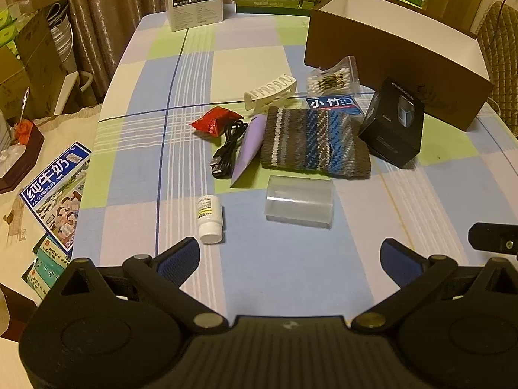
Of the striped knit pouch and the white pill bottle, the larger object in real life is the striped knit pouch.
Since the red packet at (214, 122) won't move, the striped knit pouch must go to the left in the image to meet it.
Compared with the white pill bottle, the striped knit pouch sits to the right in the photo.
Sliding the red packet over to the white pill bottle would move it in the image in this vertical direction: down.
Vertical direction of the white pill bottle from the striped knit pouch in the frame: down
